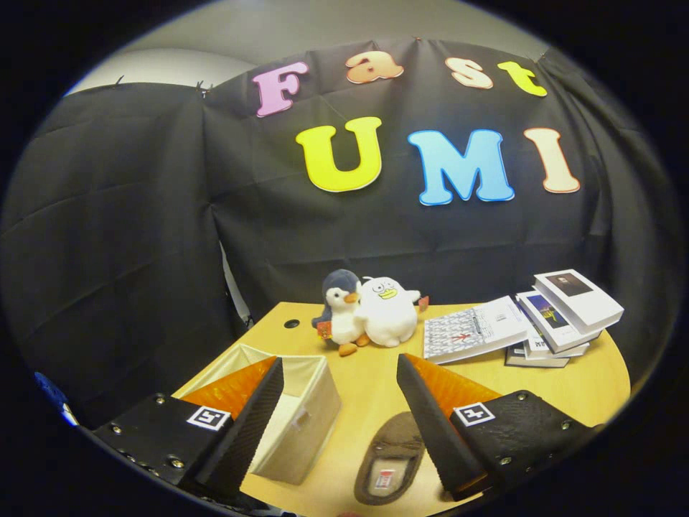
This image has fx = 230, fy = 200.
Query: How far are the grey-and-white penguin seen at (341, 309) and the white round duck seen at (387, 309) from each other? Roughly is fine.
Result: ~11 centimeters
Query: what is distance of the grey-and-white penguin seen at (341, 309) to the camera
Roughly is fine.
Result: ~56 centimeters
Query: Of the round-edged wooden table seen at (369, 392) and the white round duck seen at (387, 309), is the latter farther from the camera? (Y/N)
Result: Y
